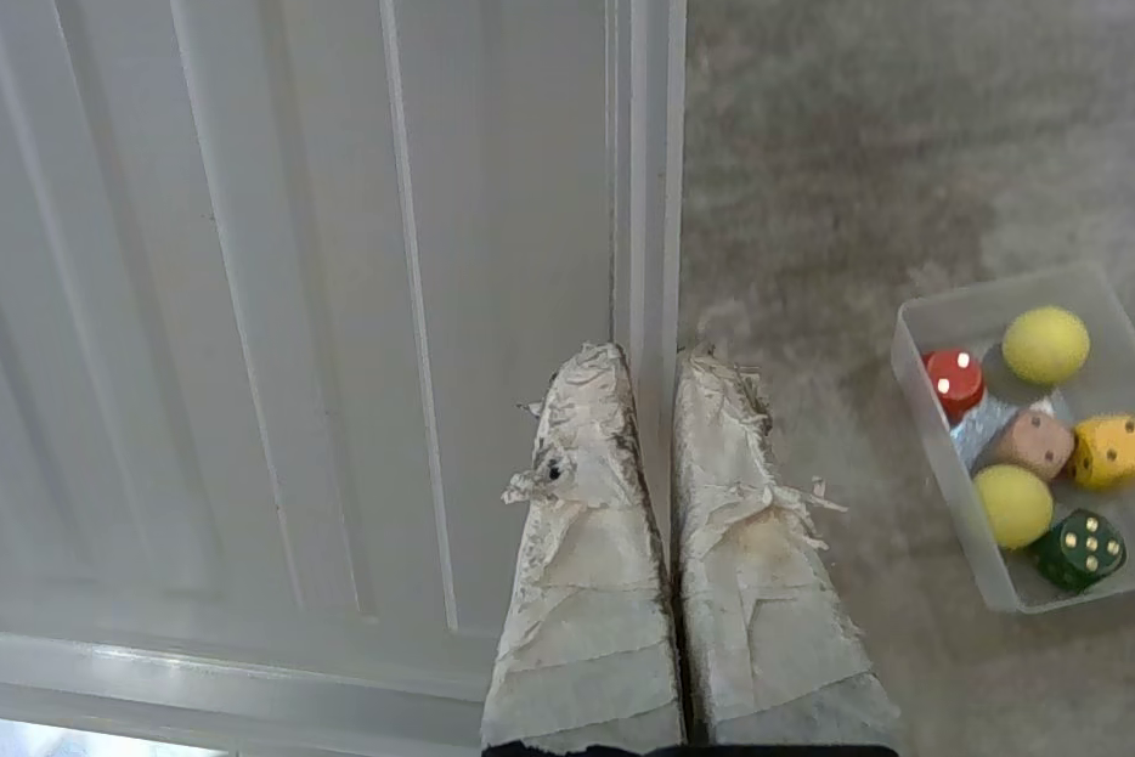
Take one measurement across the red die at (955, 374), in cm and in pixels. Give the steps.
Actual span ≈ 5.3 cm
Edge pixels: (945, 350), (969, 408)
Span in the image = √((969 - 945)² + (408 - 350)²) = 63 px
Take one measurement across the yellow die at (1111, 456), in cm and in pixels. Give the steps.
Actual span ≈ 5.8 cm
Edge pixels: (1111, 416), (1111, 487)
Span in the image = 487 - 416 = 71 px
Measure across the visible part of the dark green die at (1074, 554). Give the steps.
Actual span ≈ 6.3 cm
Edge pixels: (1044, 576), (1113, 527)
Span in the image = √((1113 - 1044)² + (576 - 527)²) = 85 px
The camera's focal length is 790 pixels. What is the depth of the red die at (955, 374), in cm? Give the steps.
Distance = focal length · actual span / span in the image = 790 · 5.3 / 63 = 66.5 cm
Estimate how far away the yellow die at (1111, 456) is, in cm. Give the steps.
Distance = focal length · actual span / span in the image = 790 · 5.8 / 71 = 64.5 cm
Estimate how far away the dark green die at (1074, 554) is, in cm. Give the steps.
Distance = focal length · actual span / span in the image = 790 · 6.3 / 85 = 58.6 cm
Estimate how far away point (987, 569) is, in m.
0.611
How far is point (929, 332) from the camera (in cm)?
68.1
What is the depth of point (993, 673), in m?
0.623
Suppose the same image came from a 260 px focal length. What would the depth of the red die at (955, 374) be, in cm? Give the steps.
Distance = focal length · actual span / span in the image = 260 · 5.3 / 63 = 21.9 cm
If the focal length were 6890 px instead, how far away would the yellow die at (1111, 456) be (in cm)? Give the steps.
Distance = focal length · actual span / span in the image = 6890 · 5.8 / 71 = 562.8 cm
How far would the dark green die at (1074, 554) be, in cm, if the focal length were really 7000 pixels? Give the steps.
Distance = focal length · actual span / span in the image = 7000 · 6.3 / 85 = 518.8 cm
